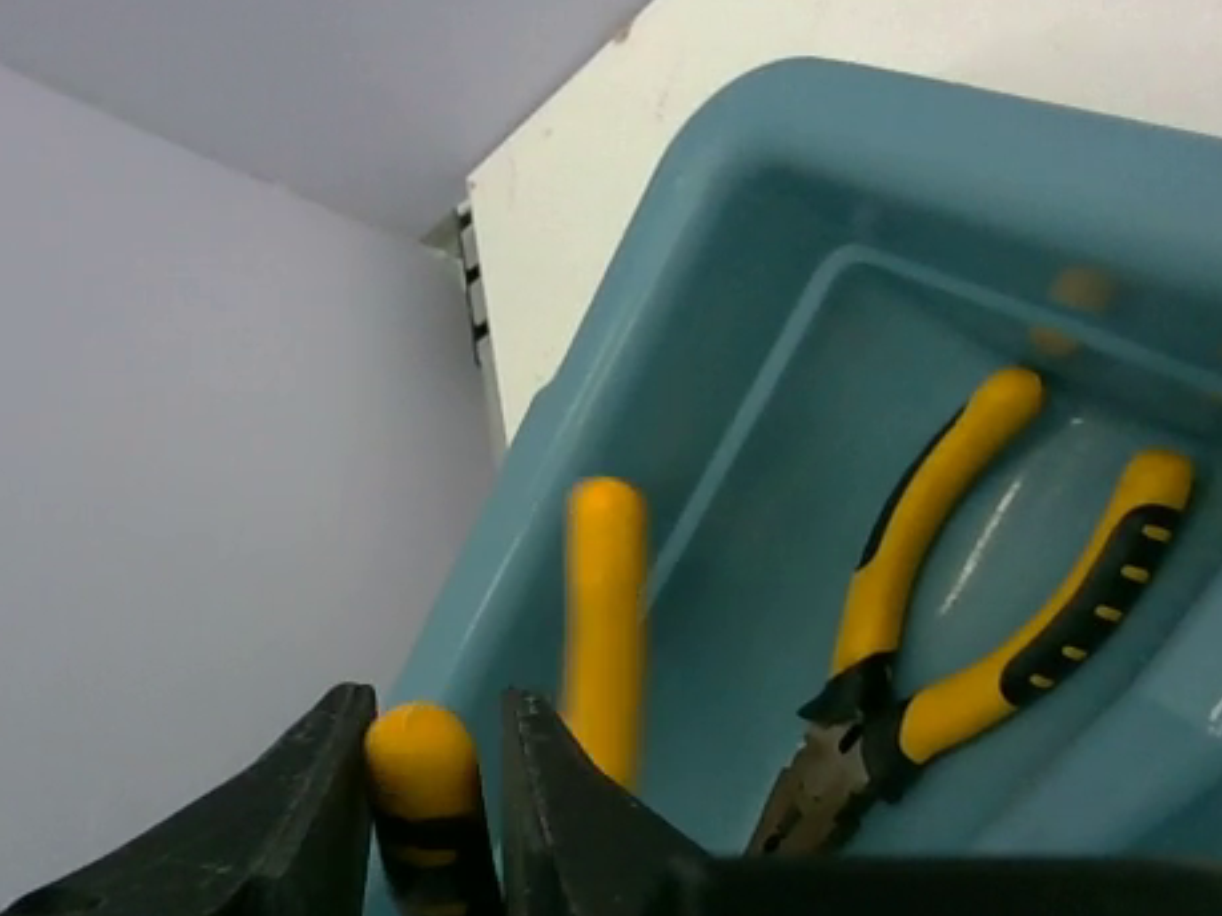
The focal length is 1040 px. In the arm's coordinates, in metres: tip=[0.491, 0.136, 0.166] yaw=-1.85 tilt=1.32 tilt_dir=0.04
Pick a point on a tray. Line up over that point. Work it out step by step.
Tray: pixel (746, 179)
Spot straight below the gripper: (921, 777)
Gap right in the image: about 0.018 m, ignoring height (the point only appears left of the landing spot because of the viewpoint)
Gap up in the image: about 0.111 m
Image right, in the arm's axes = (cos(yaw), sin(yaw)) = (cos(-1.85), sin(-1.85)) = (-0.276, -0.961)
Image up, in the arm's axes = (-sin(yaw), cos(yaw)) = (0.961, -0.276)
Move = gap right * image right + gap up * image up = 0.018 * (-0.276, -0.961) + 0.111 * (0.961, -0.276) = (0.102, -0.048) m
Target = tip + move = (0.491, 0.136) + (0.102, -0.048) = (0.593, 0.088) m
Distance to move = sqrt(0.102^2 + (-0.048)^2) = 0.113 m
Lined up before the move (within 0.02 m)? 0.113 >= 0.02, so no
